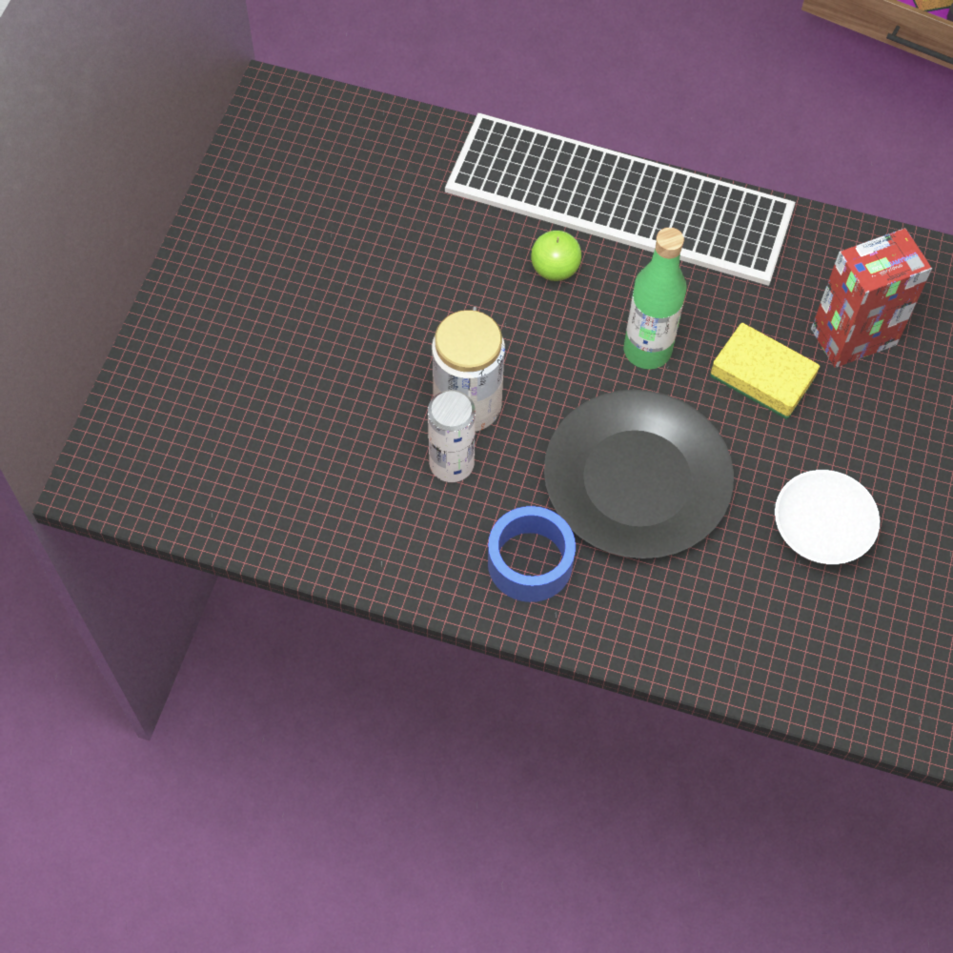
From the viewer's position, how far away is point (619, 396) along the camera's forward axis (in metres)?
1.932

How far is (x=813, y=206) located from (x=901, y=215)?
1101mm

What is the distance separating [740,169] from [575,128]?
0.336 m

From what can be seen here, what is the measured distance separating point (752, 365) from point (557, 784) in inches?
36.52

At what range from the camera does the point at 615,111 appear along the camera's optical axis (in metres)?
3.216

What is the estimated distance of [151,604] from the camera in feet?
7.933

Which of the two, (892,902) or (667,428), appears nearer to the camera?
(667,428)

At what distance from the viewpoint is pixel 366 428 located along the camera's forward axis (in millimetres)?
1929

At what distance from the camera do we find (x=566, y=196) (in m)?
2.068

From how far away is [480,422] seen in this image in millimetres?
1906

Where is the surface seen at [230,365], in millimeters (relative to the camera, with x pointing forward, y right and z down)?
(1967, -302, -136)

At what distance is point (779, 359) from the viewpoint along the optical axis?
6.368 ft

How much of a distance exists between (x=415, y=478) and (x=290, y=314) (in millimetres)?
280

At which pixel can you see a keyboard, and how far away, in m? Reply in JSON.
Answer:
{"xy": [620, 197], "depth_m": 2.068}

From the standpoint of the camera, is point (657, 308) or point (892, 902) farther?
point (892, 902)

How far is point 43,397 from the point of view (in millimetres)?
1814

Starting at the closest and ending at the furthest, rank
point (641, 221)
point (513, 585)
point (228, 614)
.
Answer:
1. point (513, 585)
2. point (641, 221)
3. point (228, 614)

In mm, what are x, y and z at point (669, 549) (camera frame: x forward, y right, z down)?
(1841, 221, 84)
